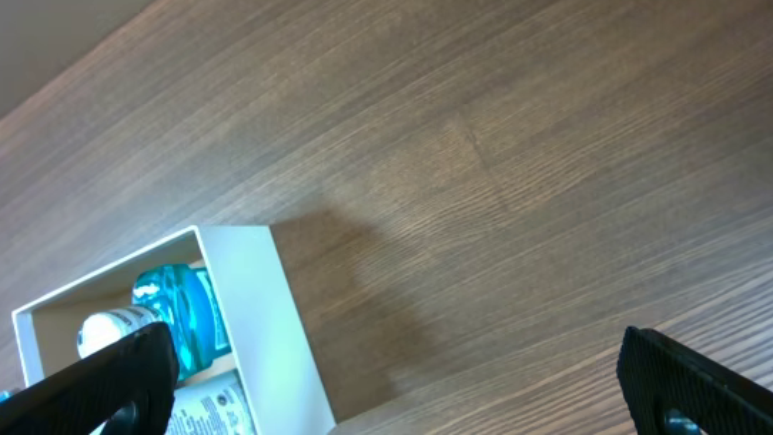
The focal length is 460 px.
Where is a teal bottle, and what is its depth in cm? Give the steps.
Pixel: (171, 290)
Edges: (160, 267), (206, 366)
Apparent span = √((206 − 160)² + (366 − 267)²) = 109 px
Physical span ≈ 7.4 cm
Distance from the camera = focal length × physical span / apparent span = 460 × 7.4 / 109 = 31.2 cm
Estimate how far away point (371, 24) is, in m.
0.43
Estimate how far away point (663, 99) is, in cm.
36.2
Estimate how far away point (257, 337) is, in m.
0.34
